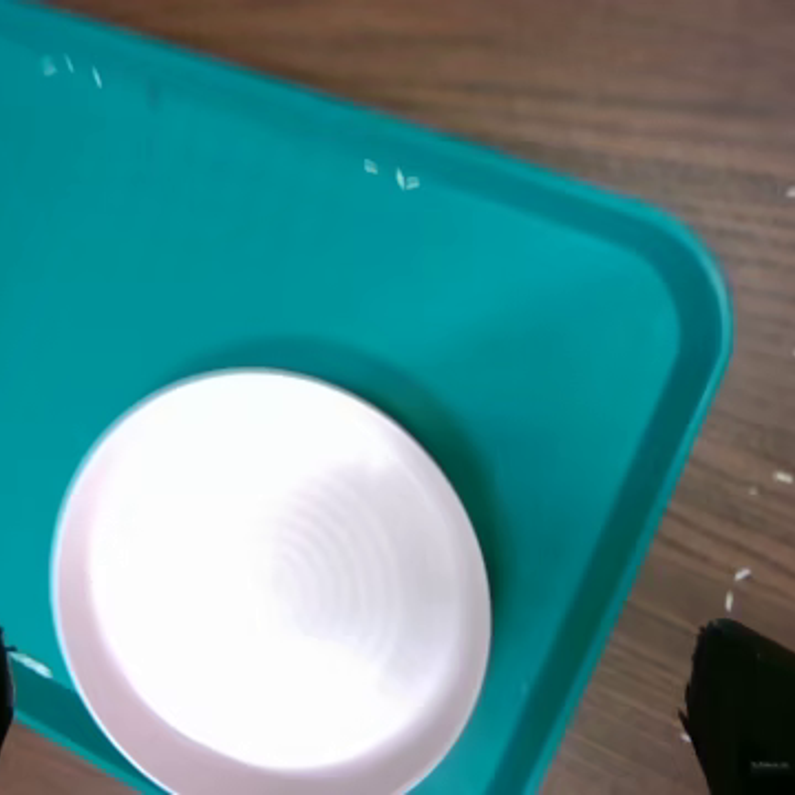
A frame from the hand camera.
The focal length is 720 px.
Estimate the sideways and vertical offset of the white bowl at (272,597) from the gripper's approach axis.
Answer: left by 0.033 m, then down by 0.136 m
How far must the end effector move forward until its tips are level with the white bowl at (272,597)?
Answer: roughly 0.172 m
